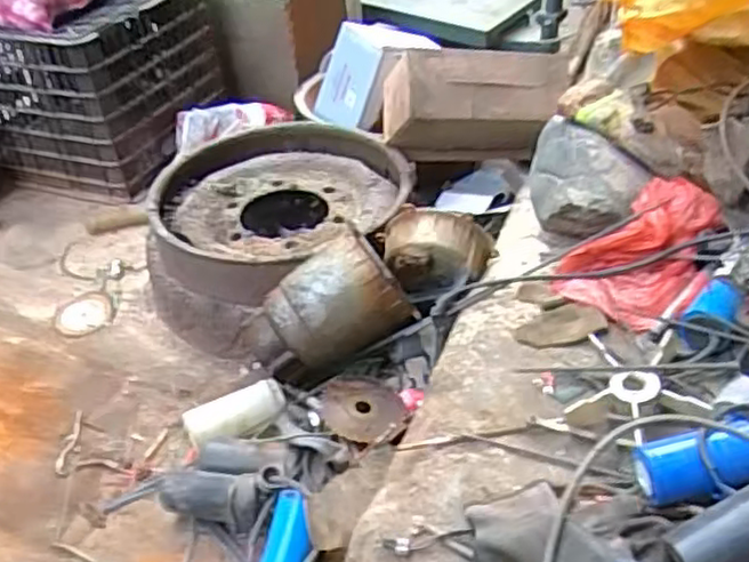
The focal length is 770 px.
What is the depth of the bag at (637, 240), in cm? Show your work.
Endpoints: (588, 305), (713, 196)
Real size: about 18.5 cm
Size in pixels = sqrt((713 - 588)^2 + (305 - 196)^2) = 166 px
Depth = focal length * real size / size in pixels = 770 * 18.5 / 166 = 85.8 cm
